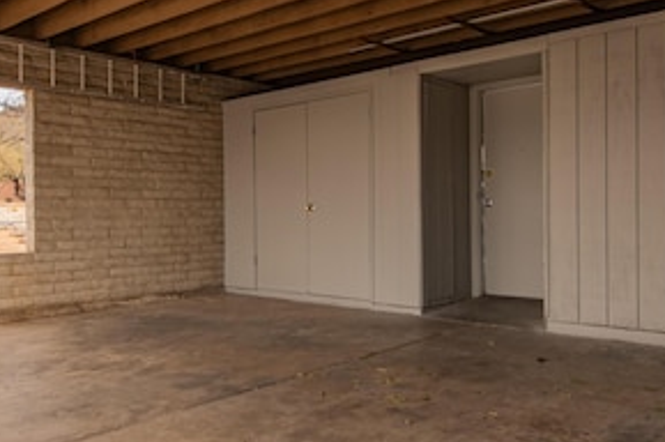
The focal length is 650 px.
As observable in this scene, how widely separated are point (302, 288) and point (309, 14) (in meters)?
3.18

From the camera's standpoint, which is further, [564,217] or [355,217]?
[355,217]

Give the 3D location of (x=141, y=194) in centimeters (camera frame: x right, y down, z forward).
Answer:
(-219, -30, 729)

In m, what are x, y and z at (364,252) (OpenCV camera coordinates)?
(0.32, 0.33, 7.03)

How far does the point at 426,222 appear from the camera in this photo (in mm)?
6664

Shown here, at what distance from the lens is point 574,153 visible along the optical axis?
571 centimetres

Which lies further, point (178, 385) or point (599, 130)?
point (599, 130)

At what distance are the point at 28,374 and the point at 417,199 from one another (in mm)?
3903

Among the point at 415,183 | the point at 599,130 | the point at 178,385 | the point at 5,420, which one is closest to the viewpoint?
the point at 5,420

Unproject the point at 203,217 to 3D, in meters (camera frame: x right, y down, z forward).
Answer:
(-1.63, -0.05, 8.05)

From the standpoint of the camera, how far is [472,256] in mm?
7481

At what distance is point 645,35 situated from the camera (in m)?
5.33

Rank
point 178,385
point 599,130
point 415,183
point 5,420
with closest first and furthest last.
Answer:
1. point 5,420
2. point 178,385
3. point 599,130
4. point 415,183

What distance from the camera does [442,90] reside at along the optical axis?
22.8ft

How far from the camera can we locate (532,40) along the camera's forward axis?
19.3 feet

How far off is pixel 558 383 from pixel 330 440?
5.80 feet

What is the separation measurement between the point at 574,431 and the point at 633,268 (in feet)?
8.35

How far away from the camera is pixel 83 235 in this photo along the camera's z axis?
22.0 ft

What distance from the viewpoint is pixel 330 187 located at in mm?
7293

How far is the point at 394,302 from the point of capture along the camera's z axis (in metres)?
6.78

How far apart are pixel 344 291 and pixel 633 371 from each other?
3.31 metres

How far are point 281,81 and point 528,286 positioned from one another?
4.13 meters
